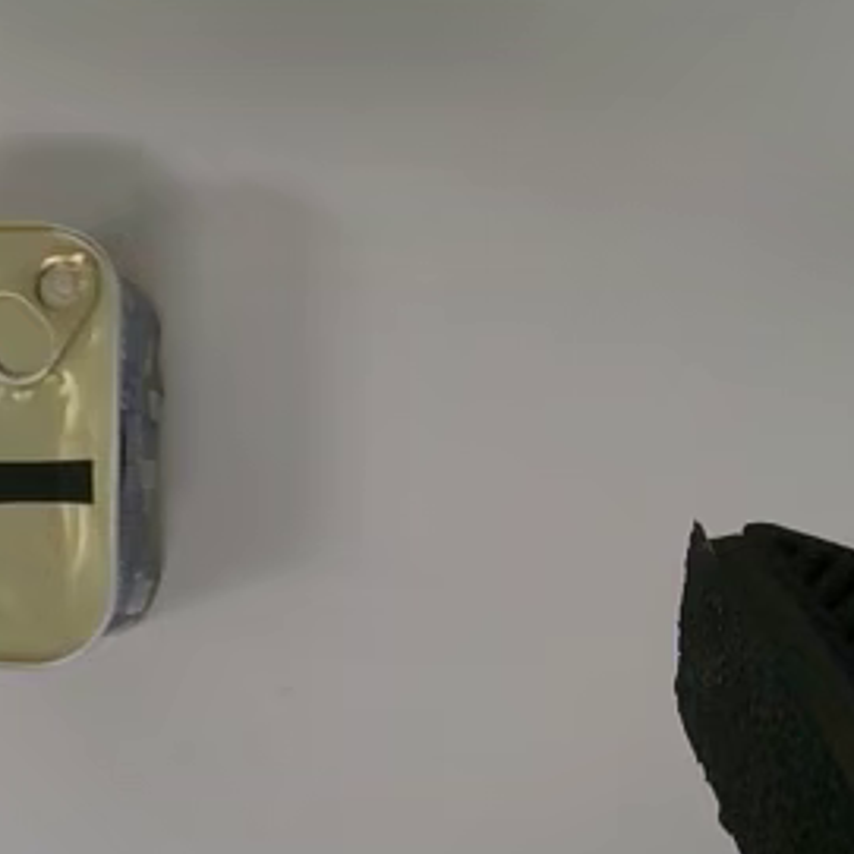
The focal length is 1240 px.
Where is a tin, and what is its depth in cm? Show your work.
Location: (4, 490)
Opposite edges: (18, 663), (26, 225)
Apparent size = sqrt((26 - 18)**2 + (663 - 225)**2) = 438 px
Real size ~ 10.0 cm
Distance = focal length * real size / apparent size = 1240 * 10.0 / 438 = 28.3 cm
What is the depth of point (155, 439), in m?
0.323
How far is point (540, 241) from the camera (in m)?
0.319
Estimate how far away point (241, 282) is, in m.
0.327
